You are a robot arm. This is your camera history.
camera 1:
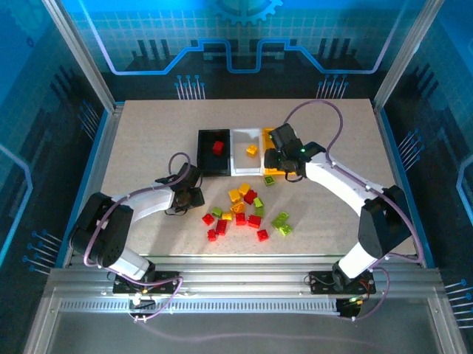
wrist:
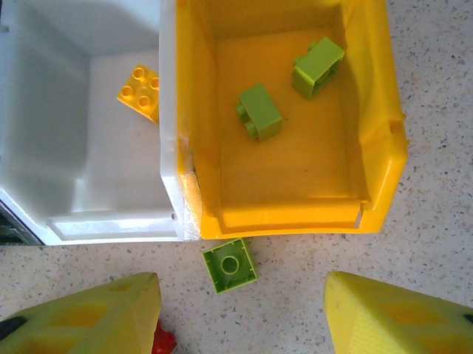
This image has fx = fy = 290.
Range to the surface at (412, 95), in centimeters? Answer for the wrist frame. 22.5cm
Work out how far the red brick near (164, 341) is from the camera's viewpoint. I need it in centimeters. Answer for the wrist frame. 20.8cm
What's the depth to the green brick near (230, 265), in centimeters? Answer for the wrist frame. 20.8cm
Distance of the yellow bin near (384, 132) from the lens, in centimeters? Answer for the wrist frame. 15.2cm
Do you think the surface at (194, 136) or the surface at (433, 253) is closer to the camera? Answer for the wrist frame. The surface at (194, 136)
